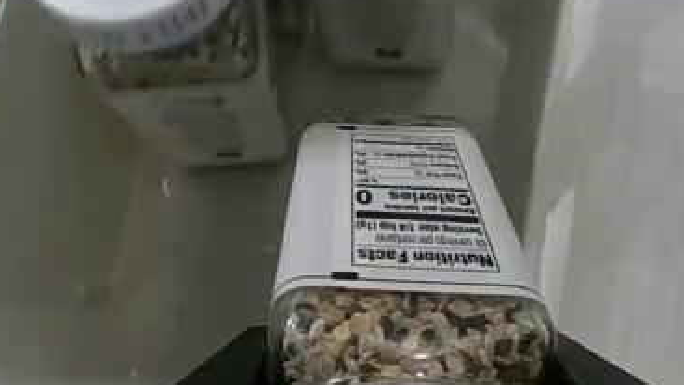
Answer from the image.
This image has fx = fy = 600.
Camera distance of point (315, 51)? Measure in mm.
228 millimeters

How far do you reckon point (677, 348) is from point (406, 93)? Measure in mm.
129 millimeters

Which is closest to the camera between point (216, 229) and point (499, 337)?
point (499, 337)

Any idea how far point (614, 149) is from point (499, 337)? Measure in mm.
155 millimeters

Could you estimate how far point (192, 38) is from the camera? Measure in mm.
138 millimeters

